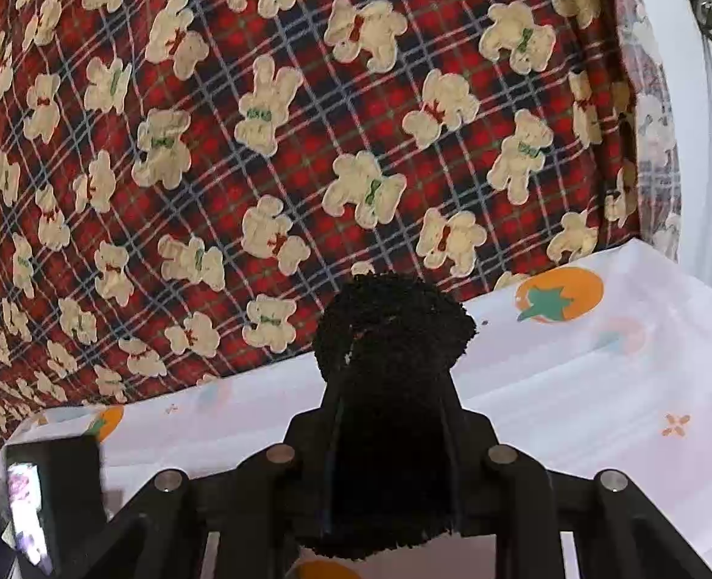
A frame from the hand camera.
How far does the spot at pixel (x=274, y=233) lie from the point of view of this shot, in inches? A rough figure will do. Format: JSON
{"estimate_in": 13}
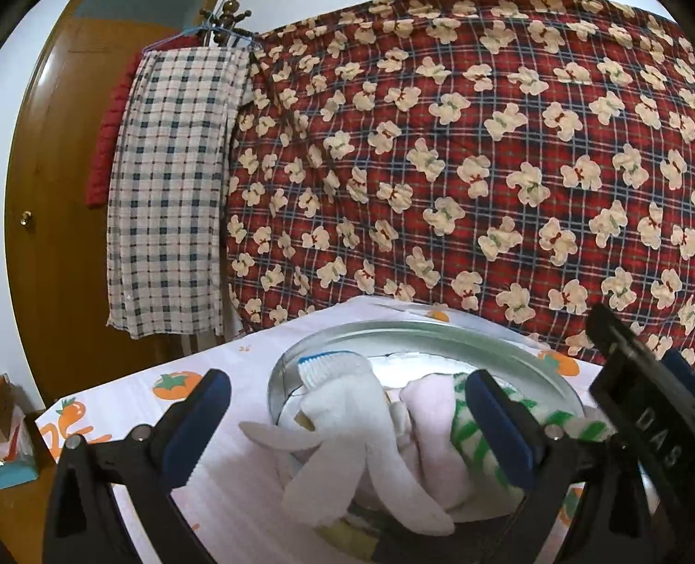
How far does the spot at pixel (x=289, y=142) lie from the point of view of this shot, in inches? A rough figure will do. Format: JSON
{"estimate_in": 28}
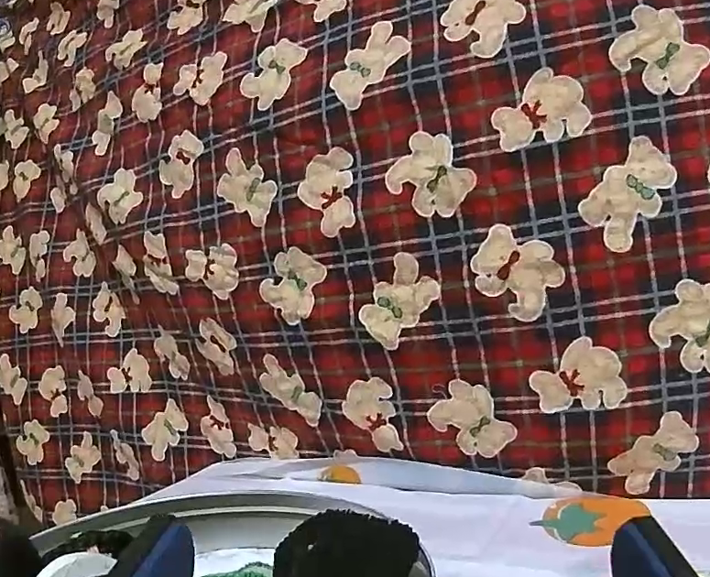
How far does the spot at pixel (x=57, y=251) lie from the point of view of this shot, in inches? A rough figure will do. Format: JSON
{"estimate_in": 31}
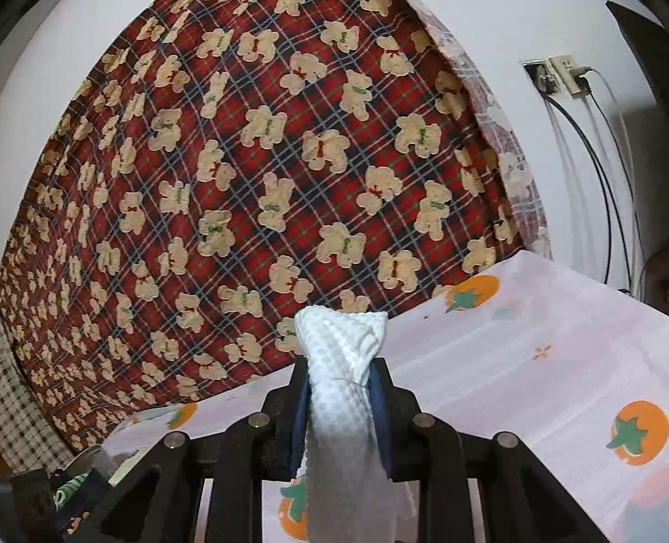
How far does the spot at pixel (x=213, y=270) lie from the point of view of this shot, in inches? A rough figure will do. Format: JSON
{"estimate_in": 16}
